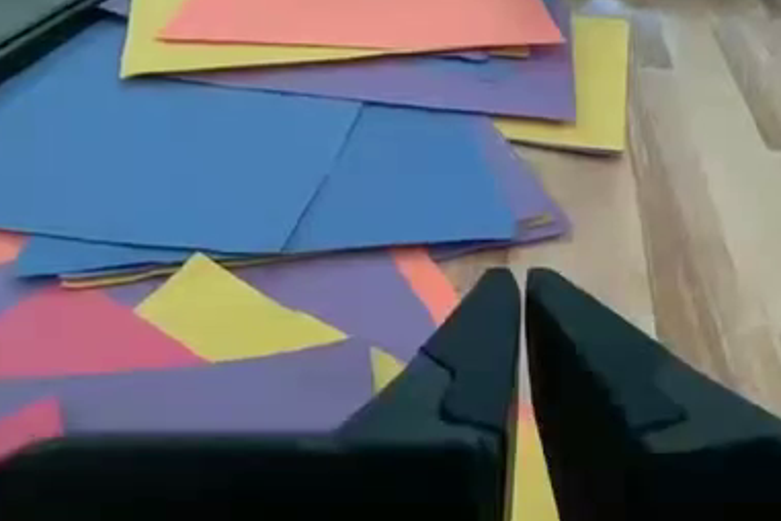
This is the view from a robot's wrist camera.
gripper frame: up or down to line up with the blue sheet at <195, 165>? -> Shift down.
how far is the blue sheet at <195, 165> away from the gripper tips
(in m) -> Around 0.290 metres to the blue sheet at <195, 165>.
